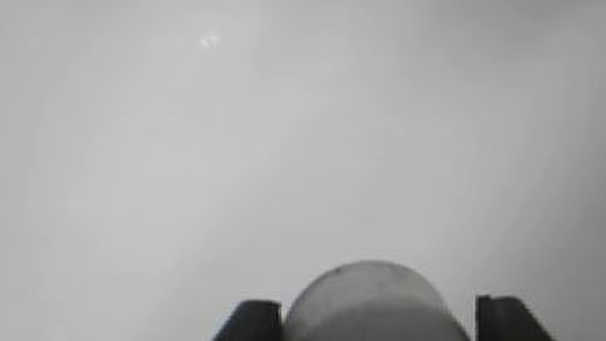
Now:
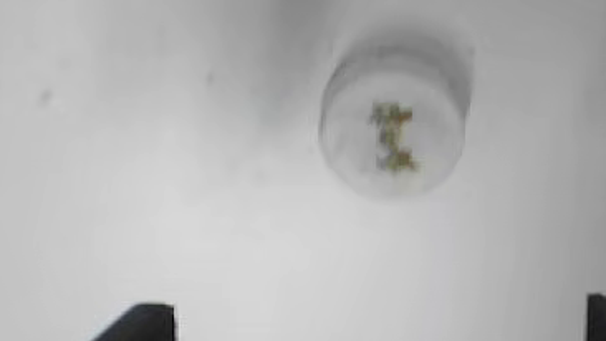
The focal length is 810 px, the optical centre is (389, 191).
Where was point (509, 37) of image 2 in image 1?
[541, 122]
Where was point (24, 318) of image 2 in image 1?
[100, 206]
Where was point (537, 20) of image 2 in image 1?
[565, 117]
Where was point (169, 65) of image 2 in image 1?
[291, 61]
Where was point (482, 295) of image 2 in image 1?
[455, 295]
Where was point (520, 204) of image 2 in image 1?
[507, 239]
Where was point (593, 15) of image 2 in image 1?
[604, 126]
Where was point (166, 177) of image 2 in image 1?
[255, 139]
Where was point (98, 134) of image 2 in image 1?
[217, 92]
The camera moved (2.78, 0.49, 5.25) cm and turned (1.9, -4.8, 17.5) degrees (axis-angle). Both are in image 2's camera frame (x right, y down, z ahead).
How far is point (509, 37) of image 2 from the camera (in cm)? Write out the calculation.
Same point in image 1: (541, 122)
Lens distortion: small
With the camera's turn undone = (541, 122) rotated by (-1.9, 4.8, -17.5) degrees = (586, 94)
Parallax in x = 586 - 509 = 77 px
Pixels from centre = 586 - 389 = 197 px
Depth = (focal length · move right - pixels from centre · move ahead) / parallax = (810 · 2.78 - 197 · 5.25) / 77 = (2251.8 - 1034.25) / 77 = 1217.55 / 77 = 15.8 cm
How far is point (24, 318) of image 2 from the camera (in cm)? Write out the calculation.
Same point in image 1: (100, 206)
Lens distortion: small
With the camera's turn undone = (100, 206) rotated by (-1.9, 4.8, -17.5) degrees = (194, 306)
Parallax in x = 194 - 24 = 170 px
Pixels from centre = 194 - 389 = -195 px
Depth = (focal length · move right - pixels from centre · move ahead) / parallax = (810 · 2.78 - (-195) · 5.25) / 170 = (2251.8 - (-1023.75)) / 170 = 3275.55 / 170 = 19.3 cm
